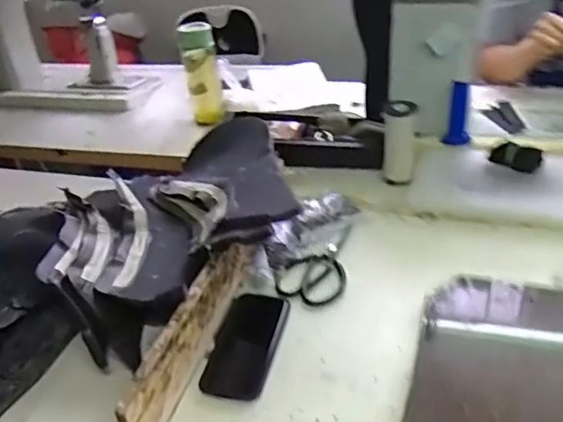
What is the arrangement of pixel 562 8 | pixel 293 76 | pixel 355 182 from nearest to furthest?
pixel 355 182, pixel 562 8, pixel 293 76

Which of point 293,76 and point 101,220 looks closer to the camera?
point 101,220

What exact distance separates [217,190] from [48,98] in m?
0.853

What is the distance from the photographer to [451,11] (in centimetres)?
104.2

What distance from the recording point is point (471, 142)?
3.592ft

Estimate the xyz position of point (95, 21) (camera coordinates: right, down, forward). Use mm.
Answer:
(-520, -530, 1553)

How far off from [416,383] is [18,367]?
52.5 cm

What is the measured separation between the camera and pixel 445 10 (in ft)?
3.383

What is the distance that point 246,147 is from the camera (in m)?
1.045

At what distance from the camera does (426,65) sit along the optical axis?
1.073 metres

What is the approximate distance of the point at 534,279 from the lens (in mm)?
795

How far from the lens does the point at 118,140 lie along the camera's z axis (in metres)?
1.499

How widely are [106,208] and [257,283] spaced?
29.8cm

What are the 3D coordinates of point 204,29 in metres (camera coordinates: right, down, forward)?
(-0.174, -0.411, 1.258)

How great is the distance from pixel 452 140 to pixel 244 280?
521 millimetres

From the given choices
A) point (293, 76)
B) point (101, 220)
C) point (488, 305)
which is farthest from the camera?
point (293, 76)

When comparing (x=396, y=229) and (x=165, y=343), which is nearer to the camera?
(x=165, y=343)

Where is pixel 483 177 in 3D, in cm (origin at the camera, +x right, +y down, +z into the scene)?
(35.9, -6.0, 99.0)

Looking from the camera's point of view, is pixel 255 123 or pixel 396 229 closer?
pixel 396 229

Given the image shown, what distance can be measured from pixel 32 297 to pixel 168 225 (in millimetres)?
240

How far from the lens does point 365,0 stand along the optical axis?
1.091m

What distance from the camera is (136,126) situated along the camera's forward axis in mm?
1496

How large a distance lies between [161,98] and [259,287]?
849 mm
